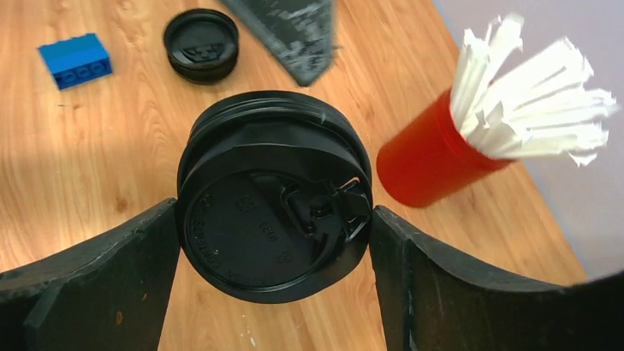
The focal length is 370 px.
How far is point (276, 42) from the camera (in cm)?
10.8
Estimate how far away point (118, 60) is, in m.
0.460
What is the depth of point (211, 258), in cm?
13.6
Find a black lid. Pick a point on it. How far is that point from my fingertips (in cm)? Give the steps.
Where the fingertips would meet: at (275, 209), depth ≈ 14.9 cm
Black lid: at (201, 32), depth ≈ 46.6 cm
Forward = object depth − fingertip depth = 46.6 − 14.9 = 31.7 cm
Right of the fingertips ≈ -10.7 cm
Down from the fingertips ≈ -18.7 cm
Distance = √(forward² + right² + down²) = √(31.7² + (-10.7)² + (-18.7)²) = 38.3 cm
